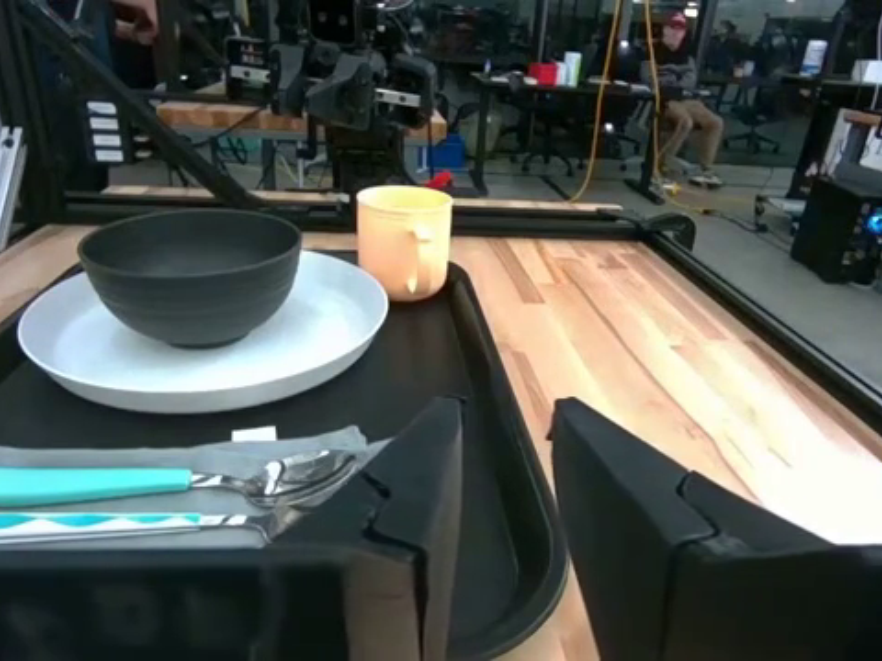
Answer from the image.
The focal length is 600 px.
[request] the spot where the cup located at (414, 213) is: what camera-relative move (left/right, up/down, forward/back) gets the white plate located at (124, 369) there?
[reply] right 18.7 centimetres, up 12.3 centimetres, forward 9.5 centimetres
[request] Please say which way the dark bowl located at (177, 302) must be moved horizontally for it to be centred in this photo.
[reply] right
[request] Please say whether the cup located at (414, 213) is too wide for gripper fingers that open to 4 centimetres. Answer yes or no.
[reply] yes
